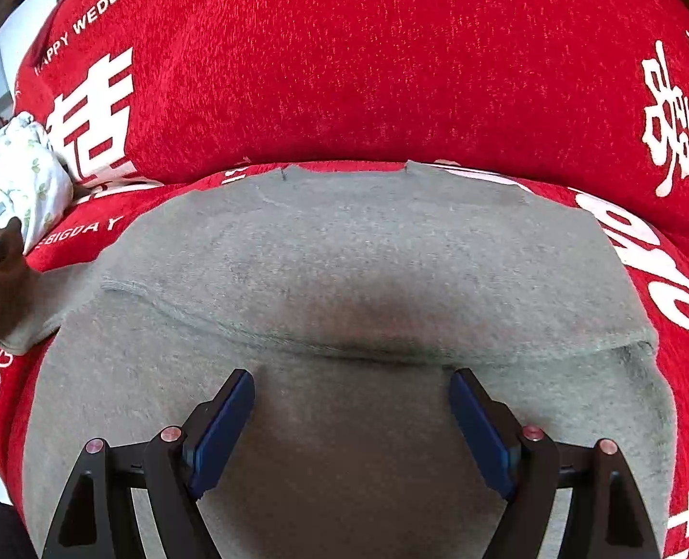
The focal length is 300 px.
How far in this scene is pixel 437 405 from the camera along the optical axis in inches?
4.32

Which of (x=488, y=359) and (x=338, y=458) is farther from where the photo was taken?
(x=488, y=359)

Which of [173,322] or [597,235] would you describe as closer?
[173,322]

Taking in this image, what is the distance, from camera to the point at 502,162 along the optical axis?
0.272m

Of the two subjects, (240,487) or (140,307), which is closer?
(240,487)

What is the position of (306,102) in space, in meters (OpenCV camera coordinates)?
(-0.039, -0.180, 0.260)

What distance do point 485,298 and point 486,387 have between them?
2.07 inches

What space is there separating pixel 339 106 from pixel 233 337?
0.782 feet

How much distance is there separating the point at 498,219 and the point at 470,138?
0.118 meters

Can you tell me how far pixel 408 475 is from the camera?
9.1 centimetres

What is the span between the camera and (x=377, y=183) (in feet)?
0.825

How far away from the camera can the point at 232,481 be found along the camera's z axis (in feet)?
0.306

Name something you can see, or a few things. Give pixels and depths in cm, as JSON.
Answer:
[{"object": "red sofa cover", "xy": [405, 65], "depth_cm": 21.4}, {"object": "grey sweater", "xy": [358, 266], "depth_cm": 17.3}]

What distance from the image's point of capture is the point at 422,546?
7.1 centimetres

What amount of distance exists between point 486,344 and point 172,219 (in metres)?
0.278

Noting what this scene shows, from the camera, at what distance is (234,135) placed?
305 millimetres

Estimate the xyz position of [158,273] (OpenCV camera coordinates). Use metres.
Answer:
(-0.140, -0.007, 0.191)

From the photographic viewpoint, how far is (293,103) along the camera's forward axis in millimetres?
263
